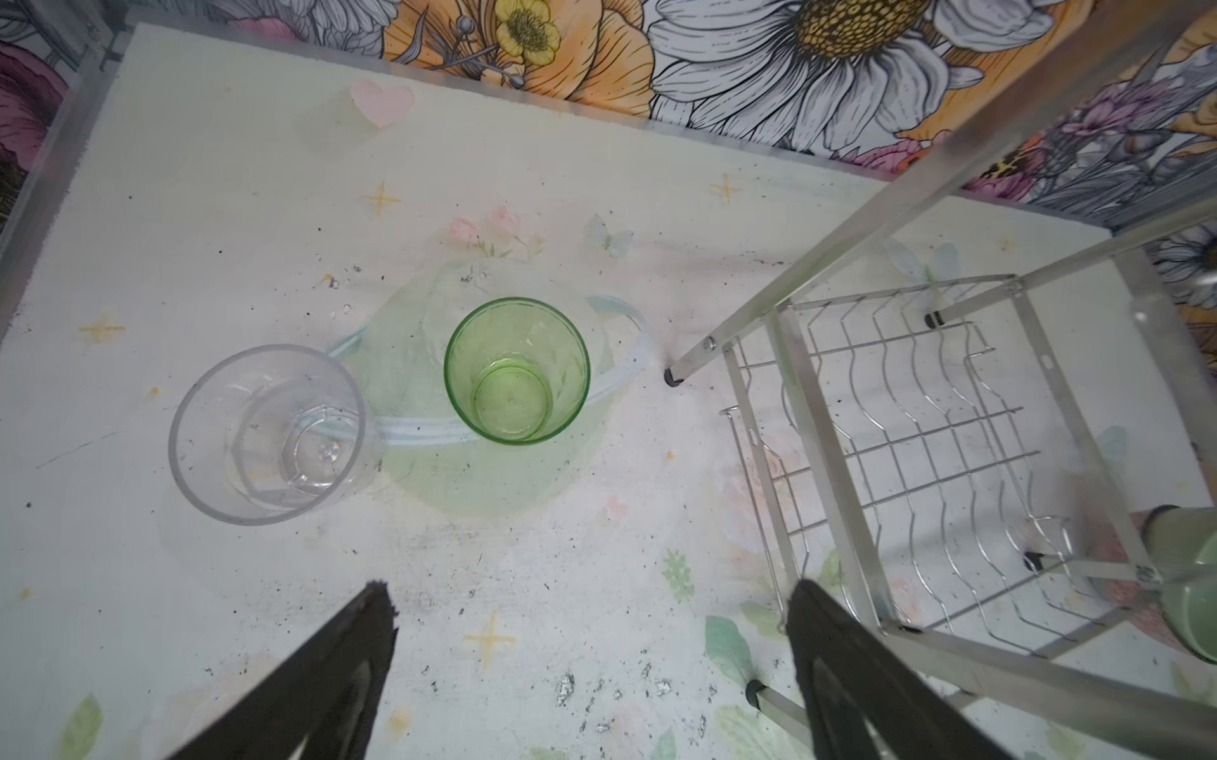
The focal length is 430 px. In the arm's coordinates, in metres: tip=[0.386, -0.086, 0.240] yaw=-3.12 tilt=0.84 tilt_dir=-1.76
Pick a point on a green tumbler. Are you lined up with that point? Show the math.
Green tumbler: pixel (517, 373)
Where the gripper would land if lowered vertically: (518, 557)
Gap right in the picture ≈ -0.007 m
Gap up in the picture ≈ 0.126 m
Picture right, in the arm's axes = (cos(yaw), sin(yaw)) = (cos(-3.12), sin(-3.12)) = (-1.000, -0.022)
Picture up, in the arm's axes = (-sin(yaw), cos(yaw)) = (0.022, -1.000)
Move = gap right · picture right + gap up · picture up = -0.007 · (-1.000, -0.022) + 0.126 · (0.022, -1.000) = (0.010, -0.126) m
Target = tip + move = (0.386, -0.086) + (0.010, -0.126) = (0.396, -0.212) m
Length of the move = √(0.010² + (-0.126)²) = 0.126 m
Lined up (within 0.02 m)? 0.126 ≥ 0.02, so no
